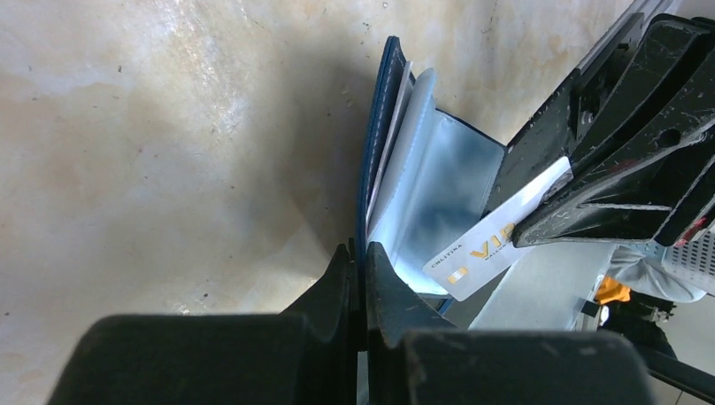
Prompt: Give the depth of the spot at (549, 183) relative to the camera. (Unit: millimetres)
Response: I'd say 183 millimetres.

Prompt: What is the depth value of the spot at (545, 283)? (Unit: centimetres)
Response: Its depth is about 46.8 centimetres.

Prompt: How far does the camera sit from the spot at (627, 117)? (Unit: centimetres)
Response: The camera is 18.0 centimetres from the spot at (627, 117).

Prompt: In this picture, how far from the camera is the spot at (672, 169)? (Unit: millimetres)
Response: Roughly 184 millimetres.

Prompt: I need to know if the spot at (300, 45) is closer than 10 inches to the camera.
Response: yes

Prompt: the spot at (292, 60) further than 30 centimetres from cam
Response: no

